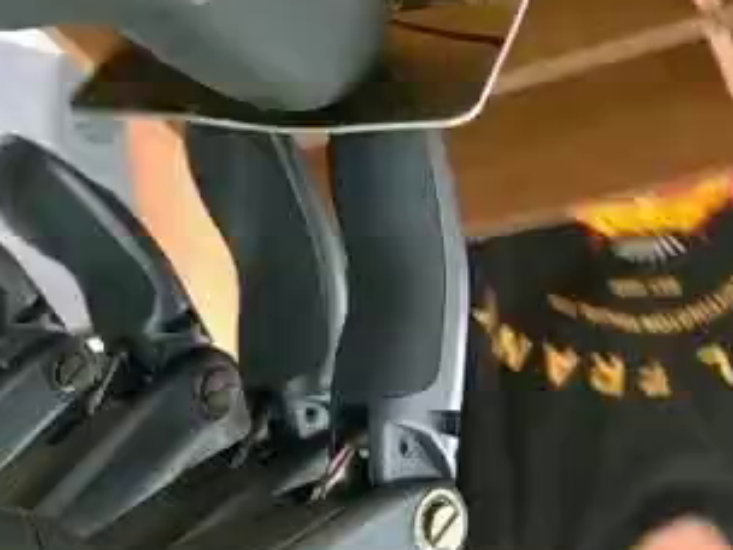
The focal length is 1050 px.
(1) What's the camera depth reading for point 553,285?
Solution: 27.5 inches
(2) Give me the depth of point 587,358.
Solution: 27.0 inches
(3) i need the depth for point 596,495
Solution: 27.2 inches
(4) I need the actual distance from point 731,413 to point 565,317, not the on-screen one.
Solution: 5.3 inches
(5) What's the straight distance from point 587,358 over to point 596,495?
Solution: 3.7 inches
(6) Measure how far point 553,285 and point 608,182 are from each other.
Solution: 19.9 inches
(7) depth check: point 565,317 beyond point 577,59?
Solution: yes
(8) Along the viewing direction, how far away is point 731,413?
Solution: 27.8 inches
